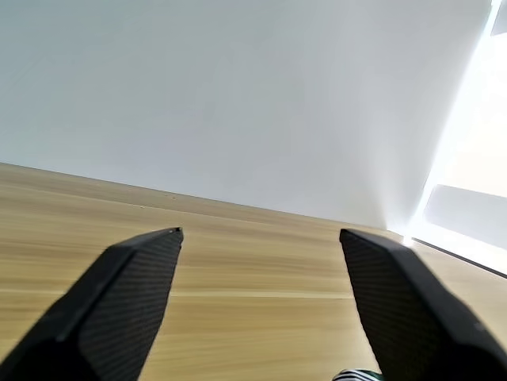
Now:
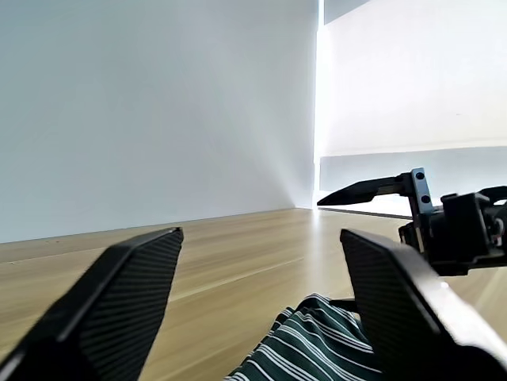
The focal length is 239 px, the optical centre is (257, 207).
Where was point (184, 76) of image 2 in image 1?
[319, 68]
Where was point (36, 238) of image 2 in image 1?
[156, 189]
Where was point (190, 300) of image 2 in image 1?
[295, 304]
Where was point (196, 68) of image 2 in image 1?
[334, 61]
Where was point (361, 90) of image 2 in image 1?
out of view
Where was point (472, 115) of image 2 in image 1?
out of view
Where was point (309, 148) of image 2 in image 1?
[425, 171]
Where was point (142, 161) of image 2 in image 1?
[256, 144]
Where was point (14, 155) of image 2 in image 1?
[160, 113]
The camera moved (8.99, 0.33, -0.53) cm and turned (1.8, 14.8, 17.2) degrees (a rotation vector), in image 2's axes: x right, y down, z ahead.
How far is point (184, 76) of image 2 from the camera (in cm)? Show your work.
In image 1: (319, 68)
Lens distortion: small
With the camera's turn undone = (319, 68) rotated by (-1.8, -14.8, -17.2) degrees = (215, 77)
Shift in x = 215 - 184 = 31 px
Pixels from centre = 215 - 257 = -42 px
Depth = (focal length * move right - pixels from centre * move ahead) / shift = (239 * 8.99 - (-42) * (-0.53)) / 31 = (2148.61 - 22.26) / 31 = 2126.35 / 31 = 68.6 cm
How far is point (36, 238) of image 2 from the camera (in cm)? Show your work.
In image 1: (156, 189)
Lens distortion: small
With the camera's turn undone = (156, 189) rotated by (-1.8, -14.8, -17.2) degrees = (73, 240)
Shift in x = 73 - 36 = 37 px
Pixels from centre = 73 - 257 = -184 px
Depth = (focal length * move right - pixels from centre * move ahead) / shift = (239 * 8.99 - (-184) * (-0.53)) / 37 = (2148.61 - 97.52) / 37 = 2051.09 / 37 = 55.4 cm
